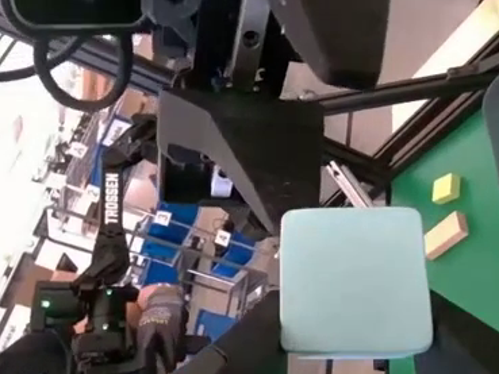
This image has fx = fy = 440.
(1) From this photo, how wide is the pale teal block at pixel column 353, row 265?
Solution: roughly 3.0 centimetres
